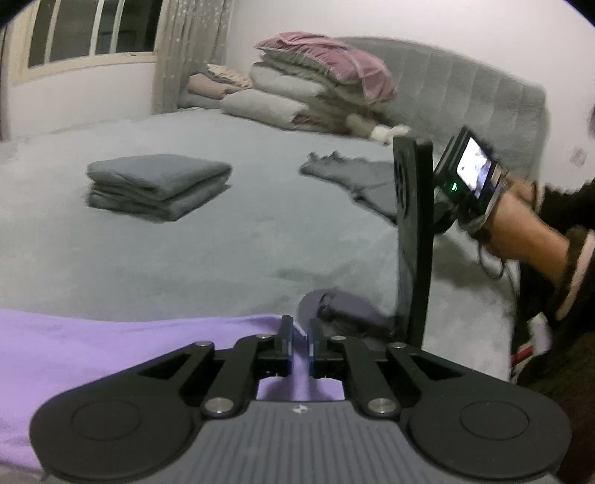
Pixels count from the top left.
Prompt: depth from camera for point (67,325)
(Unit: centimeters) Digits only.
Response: 15.3

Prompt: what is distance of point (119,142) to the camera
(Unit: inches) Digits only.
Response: 25.2

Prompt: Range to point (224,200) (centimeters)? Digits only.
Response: 38.4

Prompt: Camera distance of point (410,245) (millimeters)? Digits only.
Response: 169

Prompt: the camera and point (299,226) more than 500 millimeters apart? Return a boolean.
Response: False

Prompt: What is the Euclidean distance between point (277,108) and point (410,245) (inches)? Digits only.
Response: 45.1

